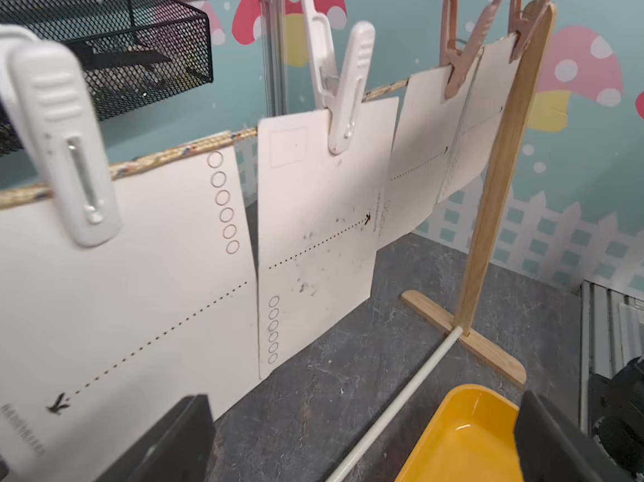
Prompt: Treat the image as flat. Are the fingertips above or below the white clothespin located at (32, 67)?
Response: Below.

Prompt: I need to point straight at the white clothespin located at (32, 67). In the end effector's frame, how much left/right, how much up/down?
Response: Left: 7.4cm and up: 7.7cm.

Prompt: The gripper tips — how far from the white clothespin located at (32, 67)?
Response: 11.0cm.

